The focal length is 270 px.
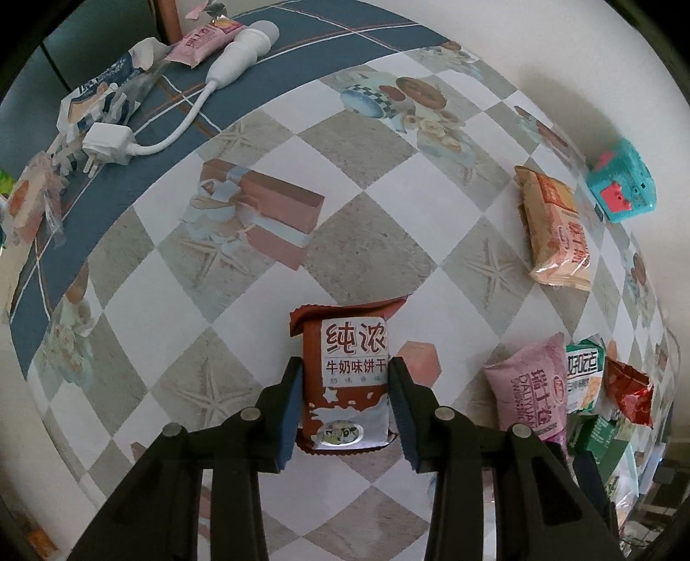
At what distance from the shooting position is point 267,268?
0.14 m

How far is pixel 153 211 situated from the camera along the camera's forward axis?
142 mm

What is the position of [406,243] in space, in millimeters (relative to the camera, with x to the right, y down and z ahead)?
(38, -33, 157)

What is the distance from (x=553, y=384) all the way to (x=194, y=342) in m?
0.21

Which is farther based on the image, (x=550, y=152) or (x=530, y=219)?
(x=550, y=152)

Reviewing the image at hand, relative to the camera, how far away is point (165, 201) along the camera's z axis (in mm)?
144

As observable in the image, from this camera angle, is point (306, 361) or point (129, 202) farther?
point (129, 202)

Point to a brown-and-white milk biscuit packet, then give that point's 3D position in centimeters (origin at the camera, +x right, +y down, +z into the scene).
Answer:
(349, 401), at (0.3, 4.7, 11.2)

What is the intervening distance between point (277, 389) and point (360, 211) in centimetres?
11.4

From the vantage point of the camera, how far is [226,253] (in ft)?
0.47

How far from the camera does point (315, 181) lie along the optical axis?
15.8 cm

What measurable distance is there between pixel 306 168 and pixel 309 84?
0.10 metres

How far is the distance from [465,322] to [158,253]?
20.0 centimetres

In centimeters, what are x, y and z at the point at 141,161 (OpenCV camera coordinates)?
(-16.5, -11.1, 14.7)

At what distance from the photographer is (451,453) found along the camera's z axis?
0.194 ft

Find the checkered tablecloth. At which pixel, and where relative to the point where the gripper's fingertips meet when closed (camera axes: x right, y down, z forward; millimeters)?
[367, 242], offset (14, -67, 24)

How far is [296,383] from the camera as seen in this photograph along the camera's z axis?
0.10 m

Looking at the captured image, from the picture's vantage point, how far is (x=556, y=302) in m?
0.17

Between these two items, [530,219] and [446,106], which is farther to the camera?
[446,106]
